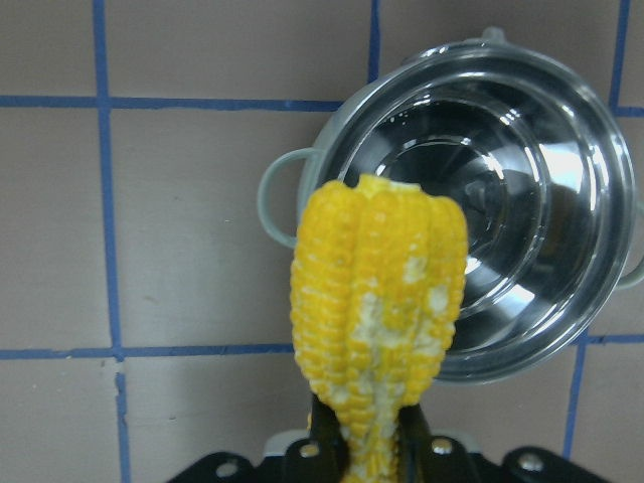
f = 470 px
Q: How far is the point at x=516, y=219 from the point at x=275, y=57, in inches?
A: Roughly 10.5 in in a straight line.
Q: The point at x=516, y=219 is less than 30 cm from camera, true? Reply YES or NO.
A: NO
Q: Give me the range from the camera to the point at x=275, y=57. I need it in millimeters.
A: I'd say 425 mm.
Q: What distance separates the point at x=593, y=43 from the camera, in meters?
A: The point at x=593, y=43 sits about 0.446 m away.
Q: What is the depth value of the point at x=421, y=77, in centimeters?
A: The camera is 31.3 cm from the point at x=421, y=77.
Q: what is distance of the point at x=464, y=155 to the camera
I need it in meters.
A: Depth: 0.418 m.
